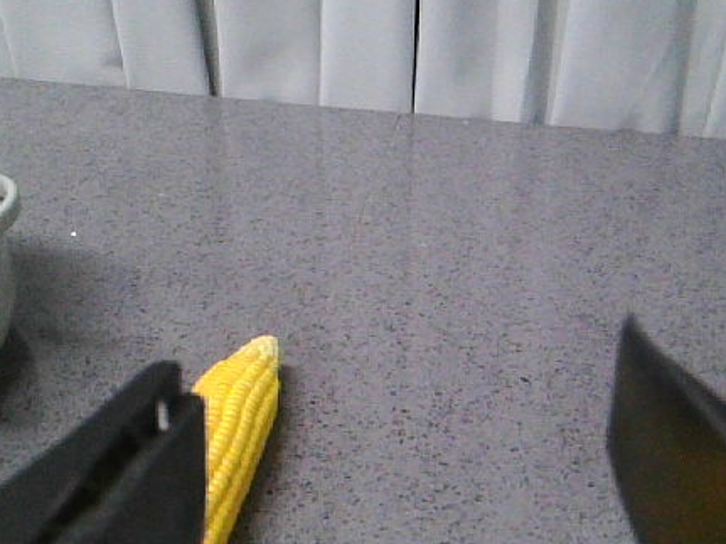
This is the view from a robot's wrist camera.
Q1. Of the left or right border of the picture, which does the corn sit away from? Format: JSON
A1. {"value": "right"}

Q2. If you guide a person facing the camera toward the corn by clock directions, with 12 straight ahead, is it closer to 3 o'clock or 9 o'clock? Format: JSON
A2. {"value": "3 o'clock"}

